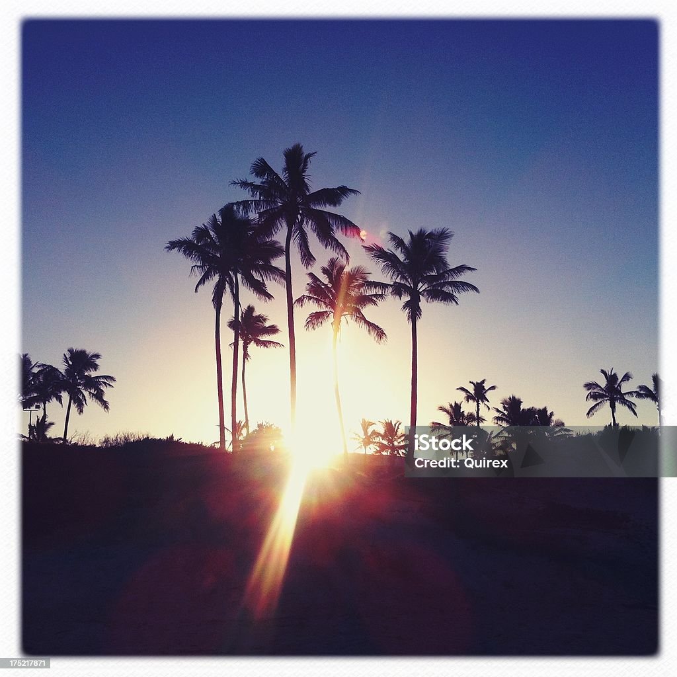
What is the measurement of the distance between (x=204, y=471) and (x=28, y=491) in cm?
663

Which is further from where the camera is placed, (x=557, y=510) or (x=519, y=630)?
(x=557, y=510)

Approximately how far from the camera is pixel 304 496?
1983cm

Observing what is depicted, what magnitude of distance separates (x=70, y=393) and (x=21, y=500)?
125 ft

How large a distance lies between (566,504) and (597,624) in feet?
46.1

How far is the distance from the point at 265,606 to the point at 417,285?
21692 millimetres

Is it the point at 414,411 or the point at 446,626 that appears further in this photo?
the point at 414,411

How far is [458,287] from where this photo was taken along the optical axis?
1209 inches

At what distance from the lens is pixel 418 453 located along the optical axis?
28.7m

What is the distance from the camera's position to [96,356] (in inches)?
2119

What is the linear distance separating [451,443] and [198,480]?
1087 cm

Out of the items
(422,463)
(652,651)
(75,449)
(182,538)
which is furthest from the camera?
(422,463)

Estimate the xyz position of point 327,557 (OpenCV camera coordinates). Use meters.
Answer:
(-0.30, 5.95, 14.73)

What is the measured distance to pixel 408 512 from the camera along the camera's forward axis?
18.9m

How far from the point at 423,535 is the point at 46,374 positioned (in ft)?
145

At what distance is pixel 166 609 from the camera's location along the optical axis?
11688 mm

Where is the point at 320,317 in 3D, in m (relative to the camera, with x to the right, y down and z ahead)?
(-1.12, -1.33, 34.56)

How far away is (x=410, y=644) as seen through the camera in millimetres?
10172

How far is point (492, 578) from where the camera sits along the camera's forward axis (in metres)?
14.3

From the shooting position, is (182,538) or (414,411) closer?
(182,538)

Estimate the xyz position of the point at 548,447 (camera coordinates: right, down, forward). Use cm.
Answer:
(1348, 698, 3475)

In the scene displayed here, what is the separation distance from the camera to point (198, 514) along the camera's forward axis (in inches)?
672

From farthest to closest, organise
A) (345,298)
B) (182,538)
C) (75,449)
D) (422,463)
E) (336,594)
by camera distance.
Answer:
(345,298) → (422,463) → (75,449) → (182,538) → (336,594)
